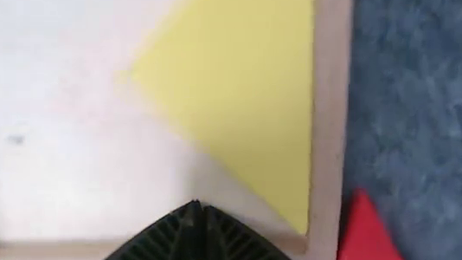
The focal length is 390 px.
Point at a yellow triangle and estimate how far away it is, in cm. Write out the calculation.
Position in the image: (241, 74)
Edge pixels: (141, 87), (312, 89)
Apparent size = √((312 − 141)² + (89 − 87)²) = 171 px
Physical size ≈ 4.7 cm
Distance = focal length × physical size ÷ apparent size = 390 × 4.7 ÷ 171 = 10.7 cm
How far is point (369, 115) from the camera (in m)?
0.109
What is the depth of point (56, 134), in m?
0.114
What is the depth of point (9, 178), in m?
0.117
